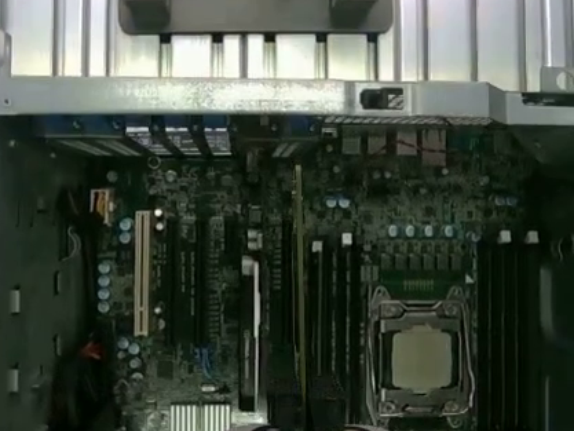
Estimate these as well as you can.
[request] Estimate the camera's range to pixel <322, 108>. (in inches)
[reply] About 10 inches.
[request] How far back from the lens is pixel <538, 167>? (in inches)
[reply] About 16 inches.
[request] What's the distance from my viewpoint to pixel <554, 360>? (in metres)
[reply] About 0.40 metres.
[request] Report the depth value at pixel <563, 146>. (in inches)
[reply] About 13 inches.
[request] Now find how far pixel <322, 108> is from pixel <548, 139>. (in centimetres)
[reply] About 16 centimetres.
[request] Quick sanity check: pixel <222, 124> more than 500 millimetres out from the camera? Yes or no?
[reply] No.
